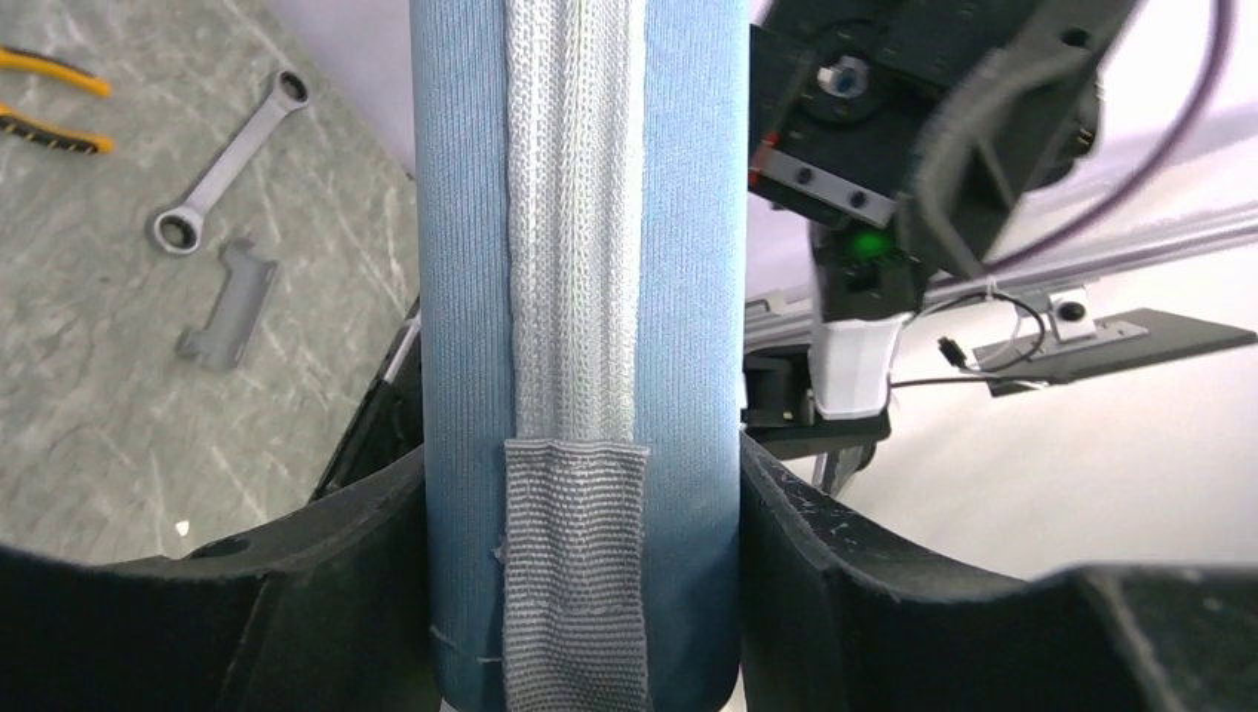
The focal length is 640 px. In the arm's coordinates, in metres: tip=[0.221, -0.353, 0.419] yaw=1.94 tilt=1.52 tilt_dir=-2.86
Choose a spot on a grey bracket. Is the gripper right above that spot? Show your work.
Grey bracket: at (211, 347)
Where the gripper would land: left of the image
Error right in the image ≈ 0.065 m
Error up in the image ≈ 0.195 m
Image right, in the arm's axes = (cos(yaw), sin(yaw)) = (cos(1.94), sin(1.94)) = (-0.361, 0.933)
Image up, in the arm's axes = (-sin(yaw), cos(yaw)) = (-0.933, -0.361)
Move = error right * image right + error up * image up = 0.065 * (-0.361, 0.933) + 0.195 * (-0.933, -0.361) = (-0.205, -0.010) m
Target = tip + move = (0.221, -0.353) + (-0.205, -0.010) = (0.016, -0.363) m
Distance to move = sqrt((-0.205)^2 + (-0.010)^2) = 0.205 m
Lined up (within 0.02 m)? 0.205 >= 0.02, so no
